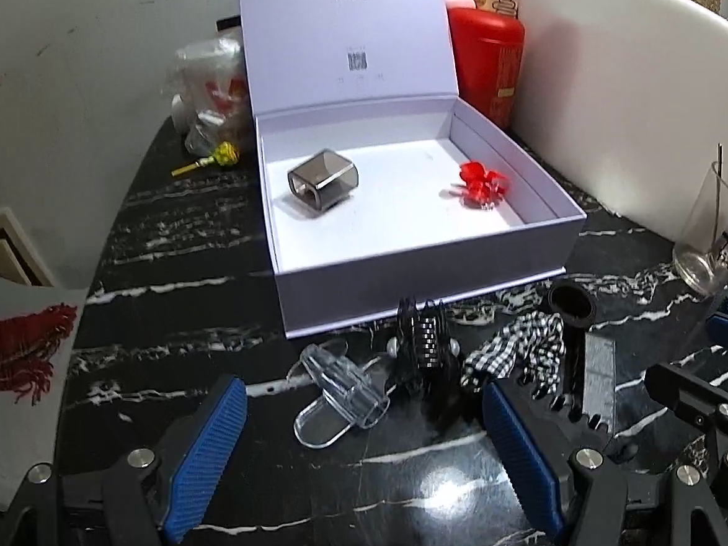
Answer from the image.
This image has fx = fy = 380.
To reach the horizontal middle of the picture, the checked fabric bow at [517, 349] must slide left.
The open lavender box at [426, 280] is the target; the vertical direction the white board at [640, 108] needs to travel in the image is down.
The way the red canister at [487, 59] must go, vertically in the frame, to land at the red clip at [481, 186] is down.
Measured against the smoky grey clip at [322, 179], the white board at [640, 108] falls to the right in the image.
Looking at the image, the smoky grey clip at [322, 179] is positioned relative to the red canister at [487, 59] in this vertical direction: down.
